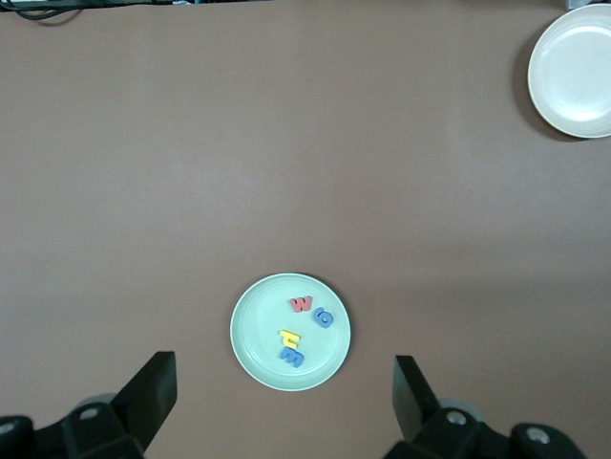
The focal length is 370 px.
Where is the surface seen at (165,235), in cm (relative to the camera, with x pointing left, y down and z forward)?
(24.8, 0.4, 64.0)

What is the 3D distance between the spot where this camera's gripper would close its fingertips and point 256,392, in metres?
0.536

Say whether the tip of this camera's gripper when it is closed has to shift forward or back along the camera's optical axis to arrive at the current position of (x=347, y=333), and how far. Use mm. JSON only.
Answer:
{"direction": "forward", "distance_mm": 448}

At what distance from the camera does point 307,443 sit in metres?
0.648

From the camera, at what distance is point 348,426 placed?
64.2cm

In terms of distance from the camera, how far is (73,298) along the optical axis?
0.655m

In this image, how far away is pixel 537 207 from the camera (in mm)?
604

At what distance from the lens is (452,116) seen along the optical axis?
0.602 metres

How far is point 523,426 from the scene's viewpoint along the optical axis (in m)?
0.099

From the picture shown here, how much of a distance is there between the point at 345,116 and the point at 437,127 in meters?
0.153

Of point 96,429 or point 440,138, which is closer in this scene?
point 96,429

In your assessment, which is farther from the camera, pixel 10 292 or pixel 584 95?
pixel 10 292

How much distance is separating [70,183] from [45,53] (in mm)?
225

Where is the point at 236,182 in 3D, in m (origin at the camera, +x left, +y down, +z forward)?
(0.122, -0.087, 0.628)

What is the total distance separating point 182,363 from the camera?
2.139 feet

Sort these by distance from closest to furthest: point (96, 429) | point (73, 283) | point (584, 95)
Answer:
point (96, 429) → point (584, 95) → point (73, 283)

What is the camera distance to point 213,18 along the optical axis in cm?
61.3

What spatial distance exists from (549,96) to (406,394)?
63.8 centimetres

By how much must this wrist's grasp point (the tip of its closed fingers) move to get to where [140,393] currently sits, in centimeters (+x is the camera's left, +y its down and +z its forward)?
(4.5, -1.0, -4.4)

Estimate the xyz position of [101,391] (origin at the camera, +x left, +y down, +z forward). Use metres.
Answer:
(0.373, 0.285, 0.662)

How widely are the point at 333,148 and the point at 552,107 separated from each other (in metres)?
0.353

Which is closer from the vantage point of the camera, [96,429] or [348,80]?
[96,429]

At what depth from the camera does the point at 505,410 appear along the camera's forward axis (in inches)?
24.61

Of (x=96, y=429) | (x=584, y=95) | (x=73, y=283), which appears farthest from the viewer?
(x=73, y=283)

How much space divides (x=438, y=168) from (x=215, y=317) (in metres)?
0.455

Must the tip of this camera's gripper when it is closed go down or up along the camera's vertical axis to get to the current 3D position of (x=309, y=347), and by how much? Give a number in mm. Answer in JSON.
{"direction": "down", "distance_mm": 133}

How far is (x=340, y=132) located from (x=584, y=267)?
0.461 metres
